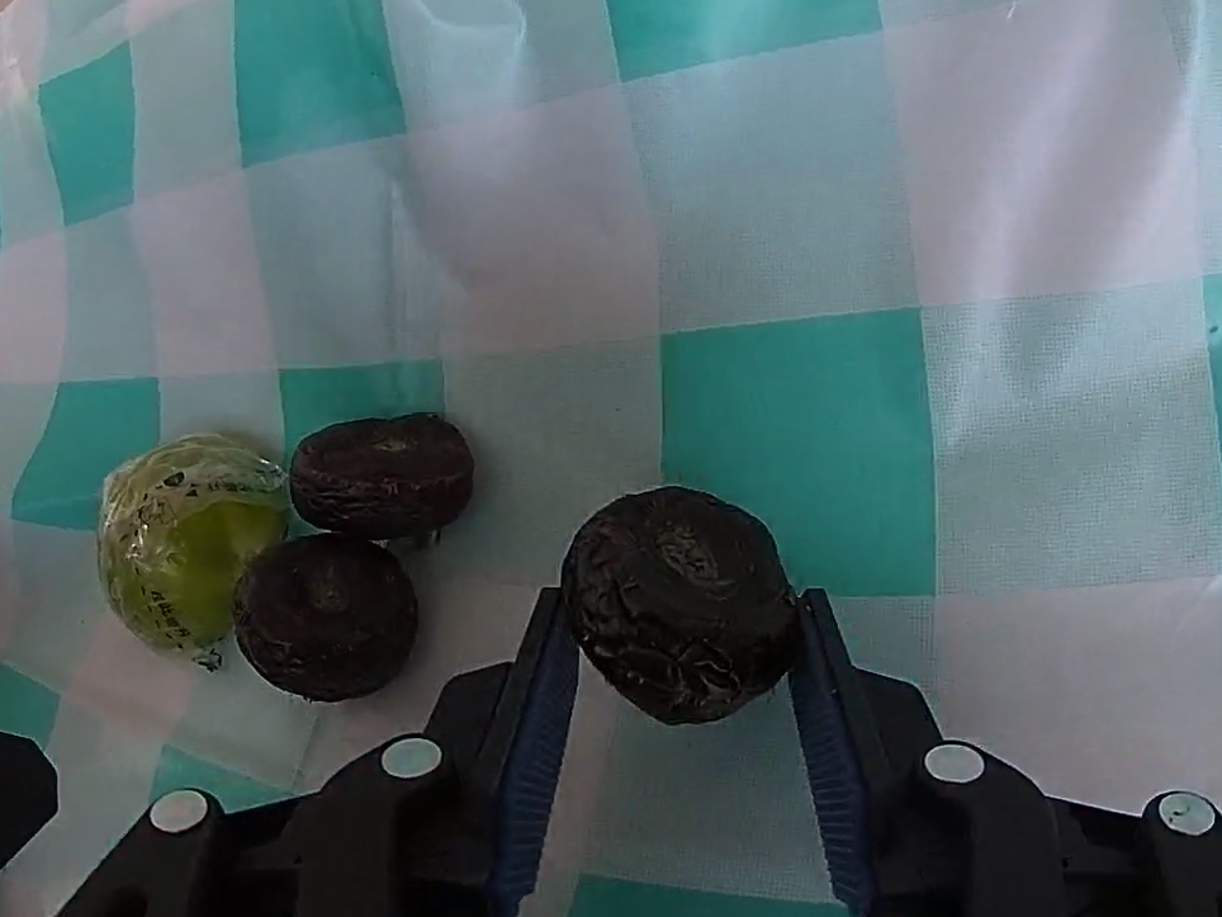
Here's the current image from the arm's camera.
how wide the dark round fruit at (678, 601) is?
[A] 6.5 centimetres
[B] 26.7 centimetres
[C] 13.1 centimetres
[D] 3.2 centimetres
D
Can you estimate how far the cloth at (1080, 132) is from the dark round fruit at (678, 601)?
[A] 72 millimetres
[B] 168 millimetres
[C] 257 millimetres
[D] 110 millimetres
D
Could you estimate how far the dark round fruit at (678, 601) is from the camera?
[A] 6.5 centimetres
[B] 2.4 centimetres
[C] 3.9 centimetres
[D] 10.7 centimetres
D
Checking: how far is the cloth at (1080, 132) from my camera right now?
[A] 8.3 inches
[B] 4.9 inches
B
